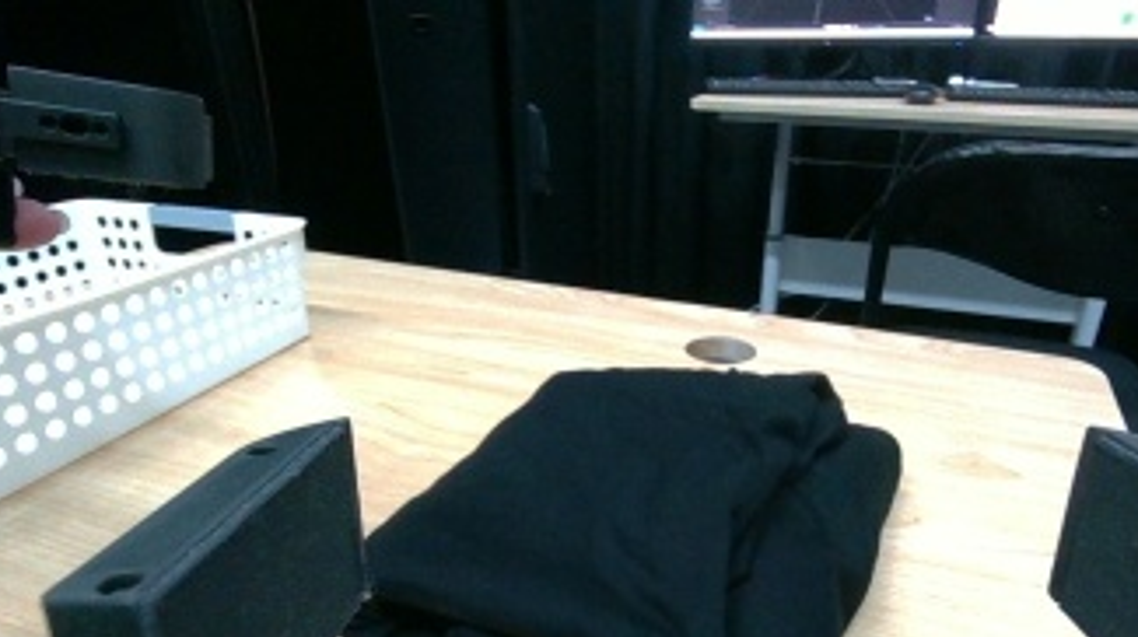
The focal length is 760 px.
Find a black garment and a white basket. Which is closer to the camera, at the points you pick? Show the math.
Black garment: at (621, 572), depth ≈ 27.0 cm
White basket: at (113, 323), depth ≈ 39.1 cm
Comparison: 27.0 < 39.1
Closer to the camera: black garment
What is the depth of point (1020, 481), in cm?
38.0
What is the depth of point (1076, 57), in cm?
166.1
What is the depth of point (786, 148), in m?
1.795
